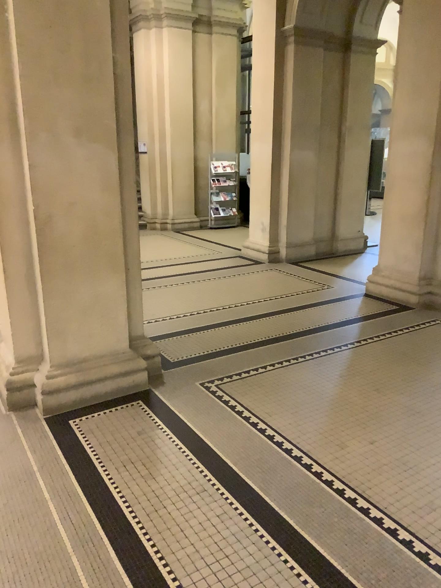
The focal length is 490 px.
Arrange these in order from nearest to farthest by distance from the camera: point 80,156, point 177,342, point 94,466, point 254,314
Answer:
point 94,466, point 80,156, point 177,342, point 254,314

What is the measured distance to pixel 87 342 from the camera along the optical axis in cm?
326

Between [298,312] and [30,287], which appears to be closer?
[30,287]

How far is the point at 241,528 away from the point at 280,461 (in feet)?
1.77

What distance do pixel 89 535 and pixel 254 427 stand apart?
3.80 feet

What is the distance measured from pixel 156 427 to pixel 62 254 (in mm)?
1200

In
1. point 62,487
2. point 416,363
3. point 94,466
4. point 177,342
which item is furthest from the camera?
point 177,342

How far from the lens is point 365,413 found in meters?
3.09

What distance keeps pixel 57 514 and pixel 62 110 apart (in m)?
2.15

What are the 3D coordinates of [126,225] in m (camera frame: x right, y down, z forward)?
(-0.64, -0.43, 3.37)

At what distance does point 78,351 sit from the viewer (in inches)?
128

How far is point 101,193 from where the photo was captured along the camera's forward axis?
3.11m

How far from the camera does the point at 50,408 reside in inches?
123

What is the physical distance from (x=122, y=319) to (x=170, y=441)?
97 cm

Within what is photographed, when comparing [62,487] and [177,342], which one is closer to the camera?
[62,487]

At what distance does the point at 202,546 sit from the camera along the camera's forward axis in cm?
205

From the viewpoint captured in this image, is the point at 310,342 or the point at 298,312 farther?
the point at 298,312

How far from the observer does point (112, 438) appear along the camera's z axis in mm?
2816

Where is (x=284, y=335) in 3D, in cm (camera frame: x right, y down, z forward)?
(59, 43, 443)

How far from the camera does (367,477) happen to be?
2.48 m

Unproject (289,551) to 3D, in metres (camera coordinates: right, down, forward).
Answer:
(0.29, 1.09, 2.02)

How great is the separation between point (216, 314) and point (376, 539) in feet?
9.94

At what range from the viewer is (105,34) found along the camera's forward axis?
296 centimetres
